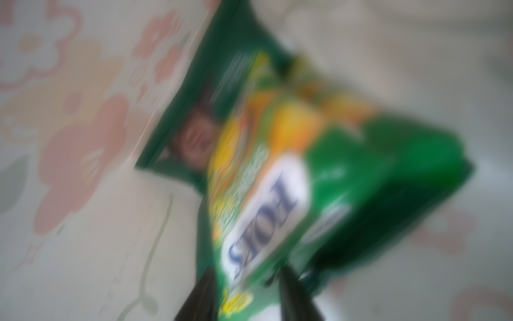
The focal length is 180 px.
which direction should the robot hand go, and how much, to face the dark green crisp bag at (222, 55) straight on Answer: Left 20 mm, up 101 mm.
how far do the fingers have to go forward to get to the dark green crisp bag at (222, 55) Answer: Roughly 117 mm.
